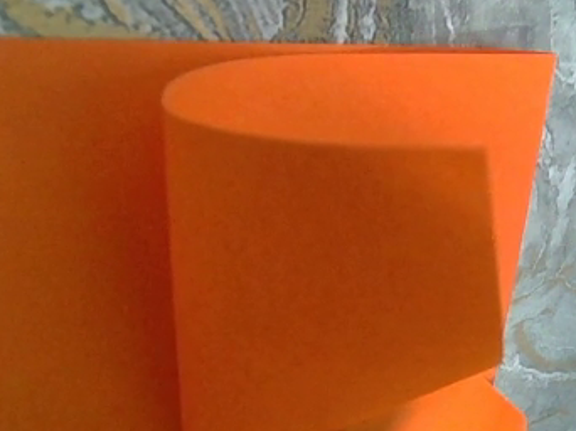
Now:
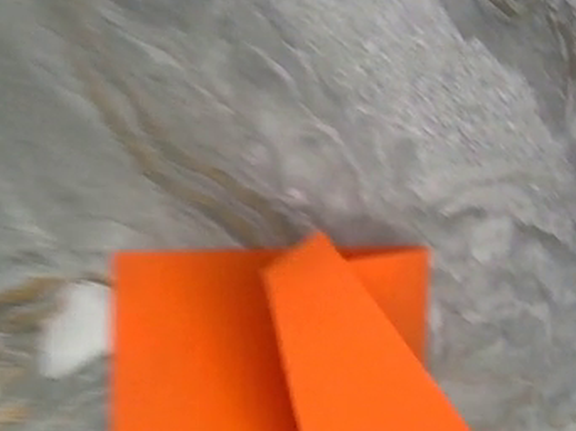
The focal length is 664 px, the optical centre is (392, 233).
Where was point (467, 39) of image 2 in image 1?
out of view
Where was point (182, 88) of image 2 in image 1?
out of view
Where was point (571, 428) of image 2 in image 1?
out of view
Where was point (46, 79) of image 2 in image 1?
out of view
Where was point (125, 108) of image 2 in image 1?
out of view
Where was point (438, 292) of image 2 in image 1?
out of view
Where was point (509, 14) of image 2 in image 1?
out of view
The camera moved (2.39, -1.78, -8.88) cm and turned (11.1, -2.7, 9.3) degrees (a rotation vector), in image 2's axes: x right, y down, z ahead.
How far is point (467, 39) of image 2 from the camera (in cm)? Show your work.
Same point in image 1: out of view, so can't triangulate
Depth ~ 21.2 cm
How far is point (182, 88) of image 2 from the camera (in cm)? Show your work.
Same point in image 1: out of view, so can't triangulate
Depth ~ 14.5 cm
